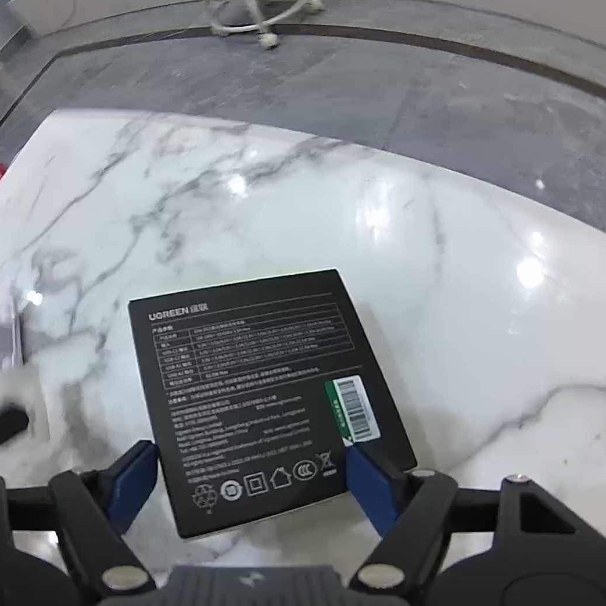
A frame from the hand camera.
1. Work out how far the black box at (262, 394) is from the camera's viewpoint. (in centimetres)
13.1 centimetres from the camera.
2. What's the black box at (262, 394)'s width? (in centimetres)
Looks like 7.6 centimetres.
